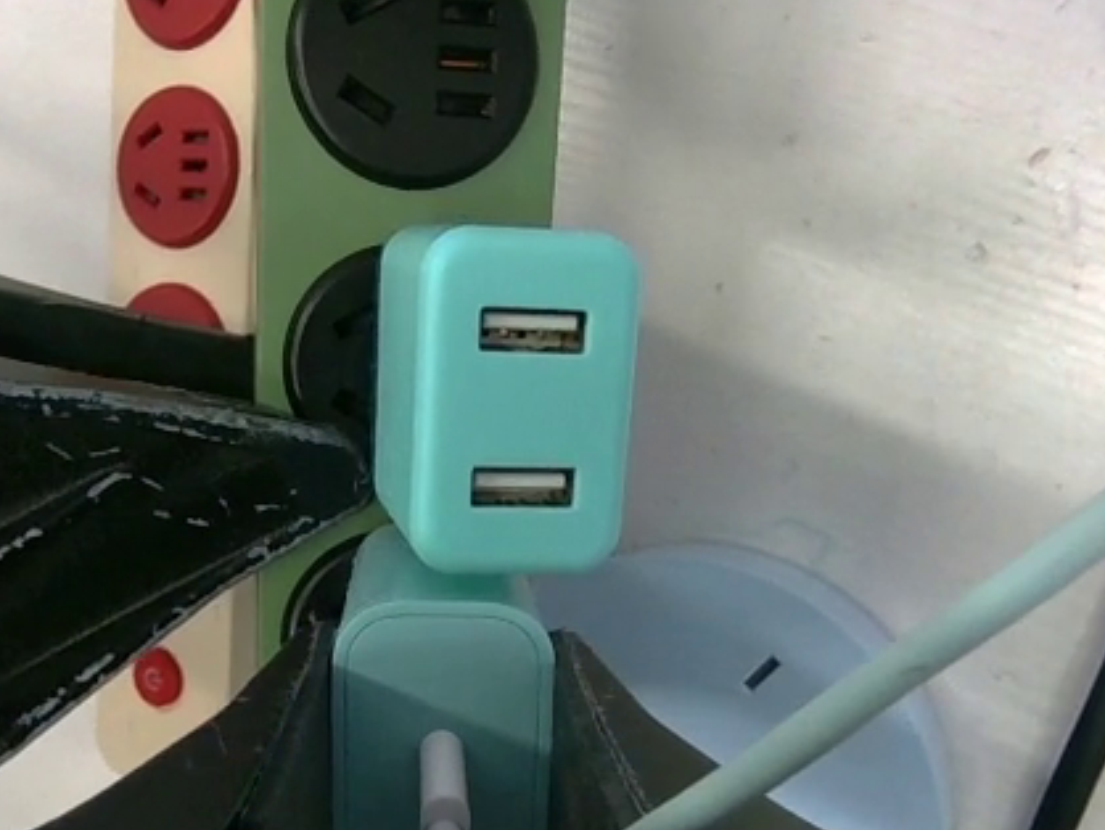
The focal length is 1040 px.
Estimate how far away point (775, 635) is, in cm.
18.9
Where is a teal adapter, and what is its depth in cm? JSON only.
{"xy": [503, 323], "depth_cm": 11.8}
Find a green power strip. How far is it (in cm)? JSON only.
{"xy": [329, 212], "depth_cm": 15.3}
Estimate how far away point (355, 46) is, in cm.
14.5
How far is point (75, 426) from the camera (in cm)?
13.9
